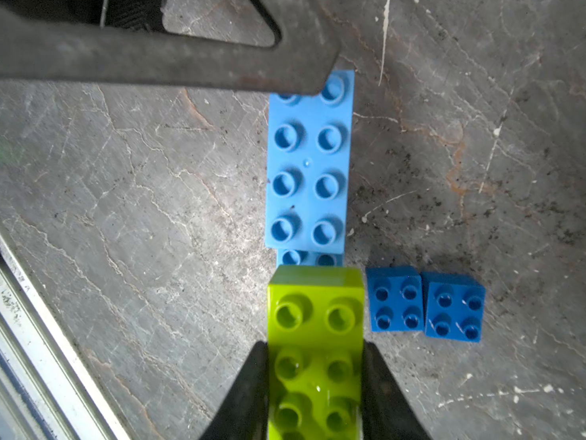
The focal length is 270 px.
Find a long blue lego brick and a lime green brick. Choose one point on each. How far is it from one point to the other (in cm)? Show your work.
Long blue lego brick: pixel (311, 122), depth: about 9.8 cm
Lime green brick: pixel (316, 296), depth: about 8.5 cm
Difference across the image: about 5.5 cm
Depth difference = 9.8 - 8.5 = 1.3 cm
Total distance = sqrt(difference across the image^2 + depth difference^2) = sqrt(5.5^2 + 1.3^2) = 5.7 cm
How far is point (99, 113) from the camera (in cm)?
19.2
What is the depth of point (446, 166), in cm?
16.8
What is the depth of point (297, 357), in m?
0.084
